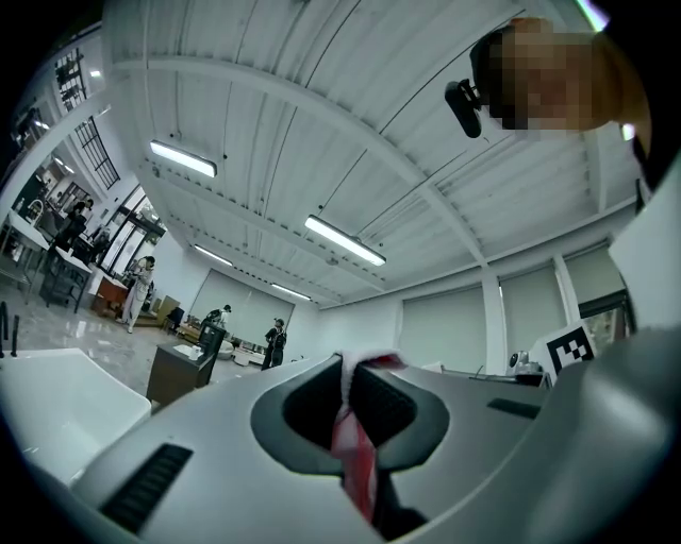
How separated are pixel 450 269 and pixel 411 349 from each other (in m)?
1.55

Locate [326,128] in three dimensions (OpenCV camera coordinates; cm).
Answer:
(-16.4, -132.8, 115.7)

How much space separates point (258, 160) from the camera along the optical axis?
5.070ft

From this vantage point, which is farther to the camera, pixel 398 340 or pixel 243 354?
pixel 243 354

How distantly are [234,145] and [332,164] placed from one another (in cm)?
121.9

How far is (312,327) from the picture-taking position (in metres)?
5.35

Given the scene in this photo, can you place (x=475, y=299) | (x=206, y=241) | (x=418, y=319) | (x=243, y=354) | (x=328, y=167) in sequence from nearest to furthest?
(x=328, y=167)
(x=475, y=299)
(x=418, y=319)
(x=206, y=241)
(x=243, y=354)

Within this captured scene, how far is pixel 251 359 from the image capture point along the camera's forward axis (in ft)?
15.26

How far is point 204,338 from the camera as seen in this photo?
2.03m

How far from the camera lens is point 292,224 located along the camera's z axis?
247.7 cm

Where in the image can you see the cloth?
[351,446]

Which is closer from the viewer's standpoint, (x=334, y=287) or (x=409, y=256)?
(x=409, y=256)

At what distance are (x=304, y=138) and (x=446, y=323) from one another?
3.14 m

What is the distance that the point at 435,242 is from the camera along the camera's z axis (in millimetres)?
2086

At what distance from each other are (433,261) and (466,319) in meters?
1.05

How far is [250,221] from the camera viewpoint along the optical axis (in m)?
2.32

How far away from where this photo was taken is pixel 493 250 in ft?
5.64

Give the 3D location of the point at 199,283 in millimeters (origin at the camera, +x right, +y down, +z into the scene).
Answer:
(-4683, 295, 4180)
